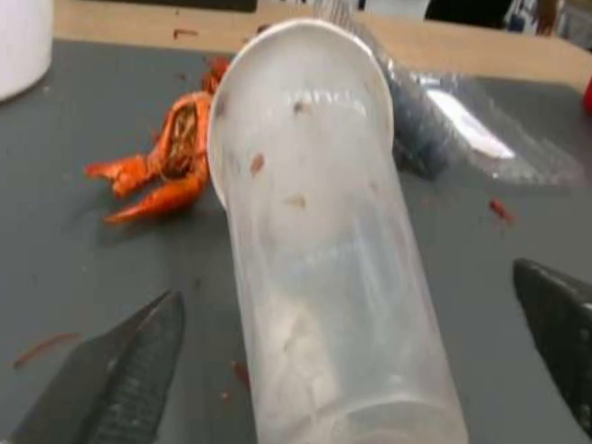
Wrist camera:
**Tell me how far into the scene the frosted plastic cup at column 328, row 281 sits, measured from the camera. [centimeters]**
11.6 centimeters

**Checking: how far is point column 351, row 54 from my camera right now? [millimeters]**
178 millimeters

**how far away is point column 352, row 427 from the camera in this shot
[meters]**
0.097 meters

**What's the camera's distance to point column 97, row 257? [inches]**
8.0 inches

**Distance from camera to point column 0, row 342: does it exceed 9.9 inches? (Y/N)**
N

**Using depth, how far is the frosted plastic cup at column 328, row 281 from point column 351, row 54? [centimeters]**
8.8 centimeters

